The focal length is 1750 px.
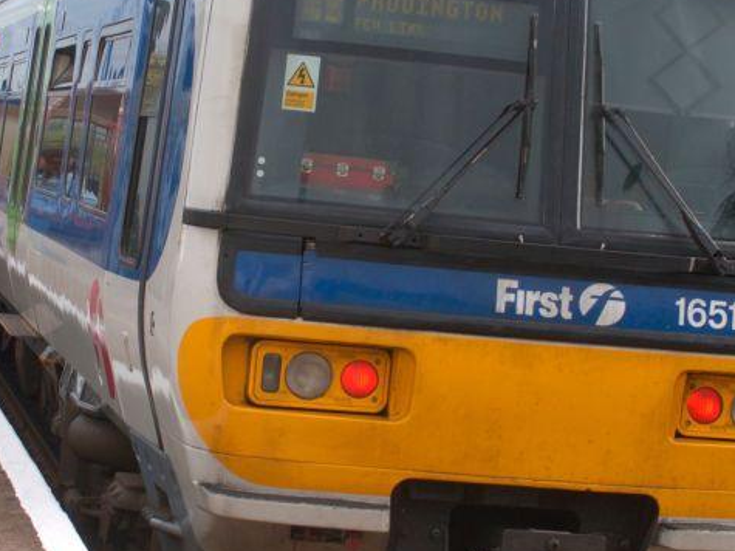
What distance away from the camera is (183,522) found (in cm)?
560

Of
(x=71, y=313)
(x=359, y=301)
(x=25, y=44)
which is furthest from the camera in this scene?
(x=25, y=44)

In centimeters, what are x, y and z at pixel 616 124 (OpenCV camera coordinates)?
(76, -46, 537)

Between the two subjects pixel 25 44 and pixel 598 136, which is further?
pixel 25 44

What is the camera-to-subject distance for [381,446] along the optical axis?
5201 mm

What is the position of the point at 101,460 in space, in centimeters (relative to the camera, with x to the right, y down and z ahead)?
(-109, 76, 716)

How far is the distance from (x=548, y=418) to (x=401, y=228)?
2.42ft

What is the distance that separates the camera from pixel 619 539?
5.60 metres

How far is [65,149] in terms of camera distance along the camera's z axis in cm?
817

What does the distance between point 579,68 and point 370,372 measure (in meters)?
1.13

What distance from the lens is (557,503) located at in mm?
5473

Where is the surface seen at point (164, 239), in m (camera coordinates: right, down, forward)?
(-0.63, -0.11, 5.47)

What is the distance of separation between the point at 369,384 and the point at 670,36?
147 cm

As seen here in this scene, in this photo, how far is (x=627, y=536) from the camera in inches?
221

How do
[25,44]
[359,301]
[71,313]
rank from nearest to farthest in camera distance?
1. [359,301]
2. [71,313]
3. [25,44]

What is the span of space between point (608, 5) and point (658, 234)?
0.73 meters

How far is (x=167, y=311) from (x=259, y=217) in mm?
444

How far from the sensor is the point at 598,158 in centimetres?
534

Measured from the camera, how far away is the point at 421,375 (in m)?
5.16

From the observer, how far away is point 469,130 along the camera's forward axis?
209 inches

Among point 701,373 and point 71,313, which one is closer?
point 701,373

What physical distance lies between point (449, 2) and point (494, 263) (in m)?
0.82

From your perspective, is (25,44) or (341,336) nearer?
(341,336)
